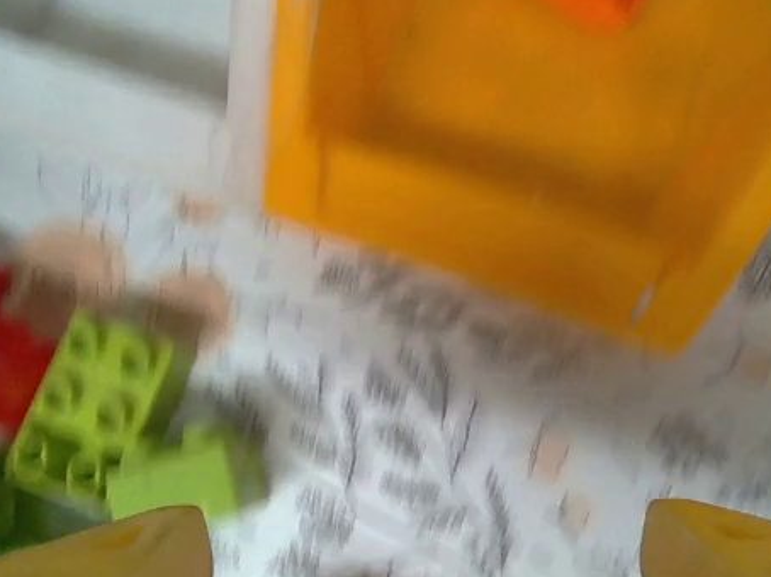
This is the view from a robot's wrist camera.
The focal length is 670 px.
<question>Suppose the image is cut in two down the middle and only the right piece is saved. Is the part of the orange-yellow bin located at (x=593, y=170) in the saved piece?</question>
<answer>yes</answer>
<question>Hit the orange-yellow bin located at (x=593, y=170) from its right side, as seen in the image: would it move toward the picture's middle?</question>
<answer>yes</answer>
